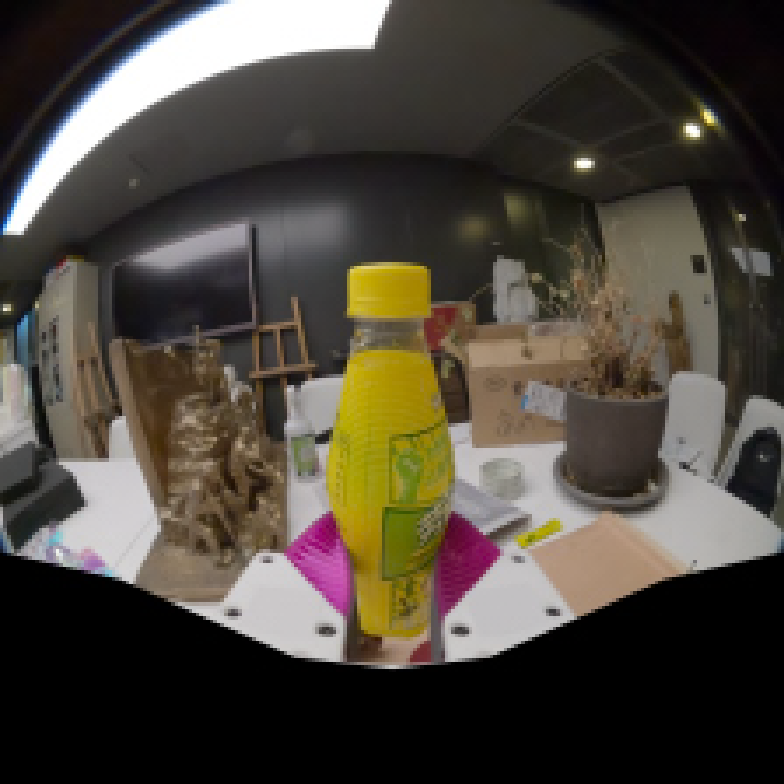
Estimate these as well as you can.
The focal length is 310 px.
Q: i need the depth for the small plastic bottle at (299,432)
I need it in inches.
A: Around 26.2 inches
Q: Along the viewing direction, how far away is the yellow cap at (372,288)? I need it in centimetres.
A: Around 9.6 centimetres
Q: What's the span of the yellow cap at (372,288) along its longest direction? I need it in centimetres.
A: Around 2.7 centimetres
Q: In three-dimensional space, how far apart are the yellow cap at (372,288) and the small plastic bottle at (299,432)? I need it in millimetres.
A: Around 617 millimetres
